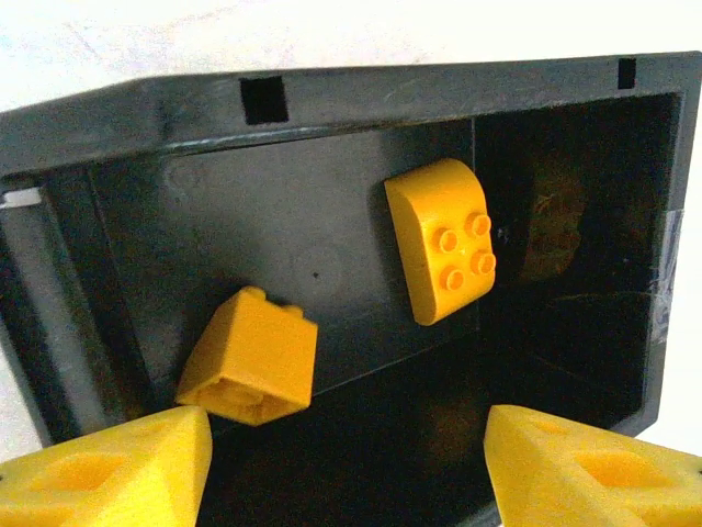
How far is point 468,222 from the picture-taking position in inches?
6.16

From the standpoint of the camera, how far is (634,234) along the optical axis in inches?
5.27

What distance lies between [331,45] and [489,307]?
125 mm

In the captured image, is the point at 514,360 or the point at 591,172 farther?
the point at 514,360

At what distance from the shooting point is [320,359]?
16.9 centimetres

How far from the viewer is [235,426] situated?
0.497ft

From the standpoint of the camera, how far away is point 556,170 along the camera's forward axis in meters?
0.150

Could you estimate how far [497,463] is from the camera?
87 mm

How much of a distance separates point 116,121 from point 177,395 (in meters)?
0.095

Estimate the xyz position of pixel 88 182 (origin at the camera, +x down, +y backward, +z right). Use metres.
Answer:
(-0.023, -0.117, -0.071)

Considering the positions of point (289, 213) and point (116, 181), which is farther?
point (289, 213)

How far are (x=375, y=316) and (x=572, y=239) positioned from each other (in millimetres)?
78

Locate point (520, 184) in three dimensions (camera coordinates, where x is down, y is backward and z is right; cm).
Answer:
(-3.0, -16.3, 6.7)

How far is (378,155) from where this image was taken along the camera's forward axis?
0.162 metres

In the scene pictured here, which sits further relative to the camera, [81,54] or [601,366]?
[601,366]

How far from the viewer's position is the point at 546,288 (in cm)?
16.5

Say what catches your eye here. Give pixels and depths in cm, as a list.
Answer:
- black bin [330,99]: 7.3 cm
